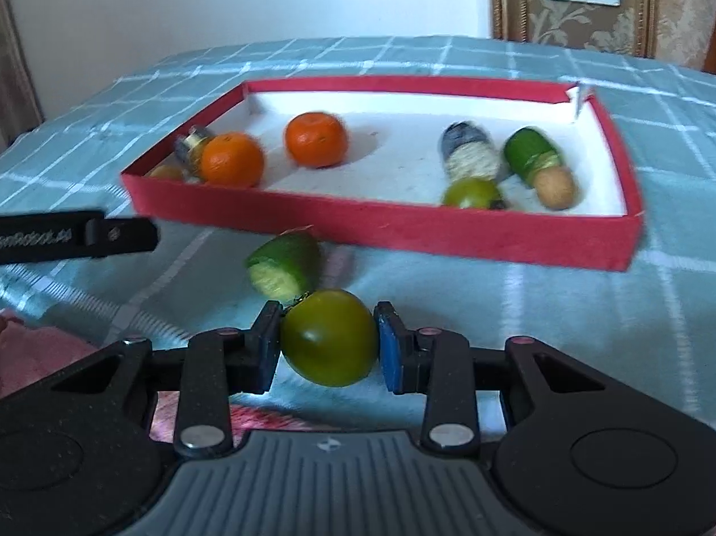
Rotate the picture 90 degrees clockwise: which edge, bottom or top, is the green cylinder located at (529, 150) now closer to? bottom
In this frame rotated by 180 degrees, is the green cylinder located at (529, 150) to the right or left of the green fruit located at (330, 335)? left
Should the photographer's focus distance for the green cylinder located at (529, 150) be set farther or nearer compared with that for the green fruit located at (330, 335)? farther
If the picture were flipped upside down, would the green cylinder located at (529, 150) be above the green fruit located at (330, 335)? no
Trimming the image from the bottom edge upward, which of the green cylinder located at (529, 150) or the green fruit located at (330, 335) stays visible longer? the green cylinder
Suppose a lens blur is added that grows stronger with distance from the camera. Which of the green cylinder located at (529, 150) or the green fruit located at (330, 335) would be more blurred? the green cylinder
